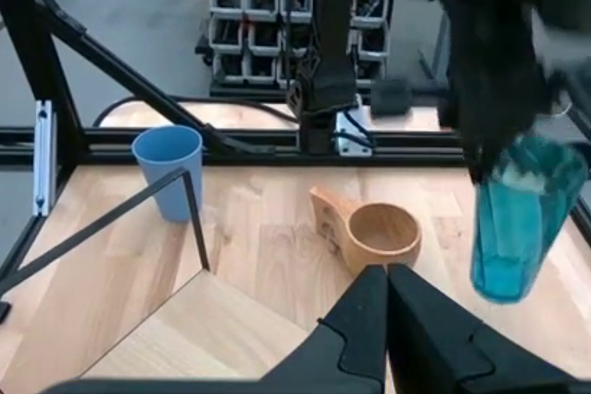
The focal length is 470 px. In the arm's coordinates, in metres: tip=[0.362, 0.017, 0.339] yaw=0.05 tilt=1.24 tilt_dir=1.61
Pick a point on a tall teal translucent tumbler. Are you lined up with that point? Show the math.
Tall teal translucent tumbler: at (522, 221)
Going straight down, the gripper lands: below the picture
Gap right in the picture: about 0.165 m
Gap up in the picture: about 0.244 m
Picture right, in the arm's axes = (cos(yaw), sin(yaw)) = (cos(0.05), sin(0.05)) = (0.999, 0.050)
Picture up, in the arm's axes = (-sin(yaw), cos(yaw)) = (-0.050, 0.999)
Move = gap right * picture right + gap up * picture up = 0.165 * (0.999, 0.050) + 0.244 * (-0.050, 0.999) = (0.153, 0.252) m
Target = tip + move = (0.362, 0.017) + (0.153, 0.252) = (0.515, 0.269) m
Length of the move = sqrt(0.153^2 + 0.252^2) = 0.295 m
Lined up (within 0.02 m)? 0.295 >= 0.02, so no
